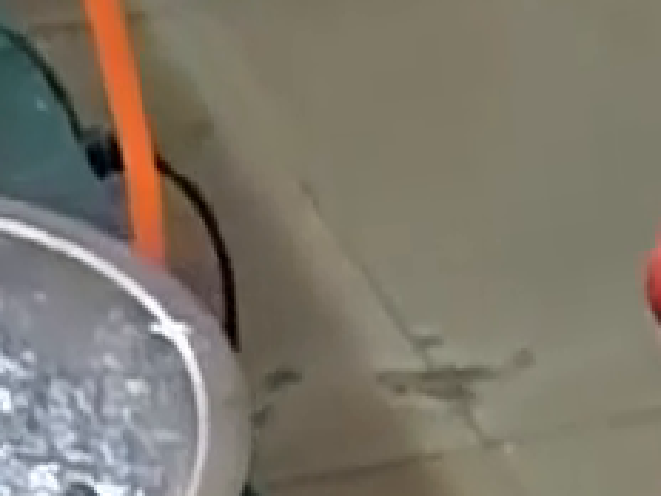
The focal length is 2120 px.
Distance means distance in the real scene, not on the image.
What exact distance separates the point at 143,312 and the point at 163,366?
13 millimetres

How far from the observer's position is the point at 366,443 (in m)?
1.594

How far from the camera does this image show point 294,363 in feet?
5.667

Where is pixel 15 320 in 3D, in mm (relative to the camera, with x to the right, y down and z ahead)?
(-50, 12, 337)

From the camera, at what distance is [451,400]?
5.413ft

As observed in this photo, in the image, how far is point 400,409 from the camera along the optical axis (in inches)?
64.23

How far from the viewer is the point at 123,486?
0.314m

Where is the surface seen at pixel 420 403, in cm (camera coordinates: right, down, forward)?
(6.8, 11.9, 164.1)

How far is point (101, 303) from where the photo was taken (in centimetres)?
32.6

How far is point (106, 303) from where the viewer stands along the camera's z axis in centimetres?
32.4

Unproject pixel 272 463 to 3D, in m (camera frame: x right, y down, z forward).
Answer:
(-0.043, 0.160, 1.576)

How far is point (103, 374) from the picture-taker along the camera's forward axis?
12.76 inches

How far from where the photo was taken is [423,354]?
171.1 cm
